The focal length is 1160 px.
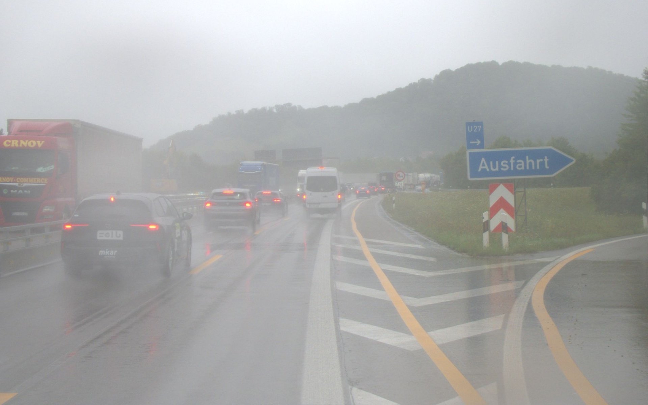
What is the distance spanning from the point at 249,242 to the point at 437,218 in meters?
11.5

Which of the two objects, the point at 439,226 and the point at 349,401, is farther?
the point at 439,226

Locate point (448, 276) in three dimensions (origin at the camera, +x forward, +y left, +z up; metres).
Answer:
(28.61, -3.12, -1.91)

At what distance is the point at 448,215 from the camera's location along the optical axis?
28.7 metres

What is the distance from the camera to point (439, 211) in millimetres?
28713

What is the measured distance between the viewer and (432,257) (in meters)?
28.7

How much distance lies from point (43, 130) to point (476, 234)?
63.2 ft

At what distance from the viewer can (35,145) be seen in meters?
40.5

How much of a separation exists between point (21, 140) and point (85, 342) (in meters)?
24.5

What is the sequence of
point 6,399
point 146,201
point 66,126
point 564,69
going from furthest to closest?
point 66,126 → point 564,69 → point 146,201 → point 6,399

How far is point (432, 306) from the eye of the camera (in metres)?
28.5

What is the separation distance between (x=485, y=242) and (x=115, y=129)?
13161 mm

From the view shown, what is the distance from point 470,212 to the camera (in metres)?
28.6

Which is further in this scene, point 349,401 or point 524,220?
point 524,220

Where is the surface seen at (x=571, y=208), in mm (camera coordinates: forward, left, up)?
(28254, -6112, -242)

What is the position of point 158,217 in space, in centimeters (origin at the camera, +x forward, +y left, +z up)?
(1778, 252, -29)

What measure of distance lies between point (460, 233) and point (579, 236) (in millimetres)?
2879

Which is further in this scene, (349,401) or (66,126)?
(66,126)

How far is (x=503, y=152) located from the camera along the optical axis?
36732 millimetres

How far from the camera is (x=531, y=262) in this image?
2834 cm

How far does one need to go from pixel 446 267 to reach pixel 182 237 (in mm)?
10721

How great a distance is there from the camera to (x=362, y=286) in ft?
94.5

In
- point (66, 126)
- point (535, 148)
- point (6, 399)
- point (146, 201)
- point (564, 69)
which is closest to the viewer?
point (6, 399)
